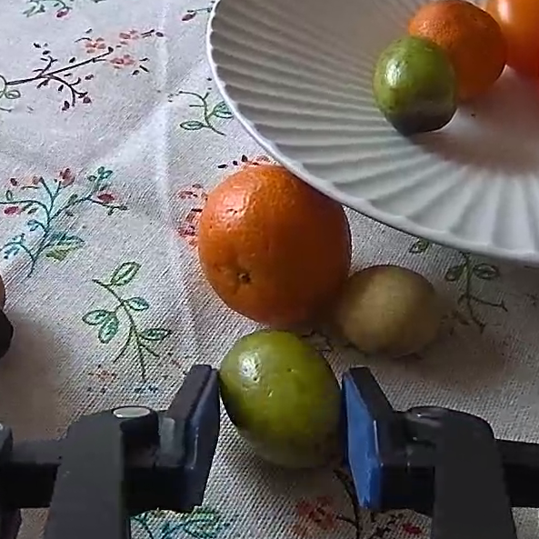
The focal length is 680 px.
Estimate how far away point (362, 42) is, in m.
0.243
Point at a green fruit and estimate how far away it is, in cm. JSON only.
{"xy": [279, 409], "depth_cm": 13.2}
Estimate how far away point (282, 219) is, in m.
0.167
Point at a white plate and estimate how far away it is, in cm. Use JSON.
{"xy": [513, 200], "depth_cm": 17.9}
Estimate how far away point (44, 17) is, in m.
0.301
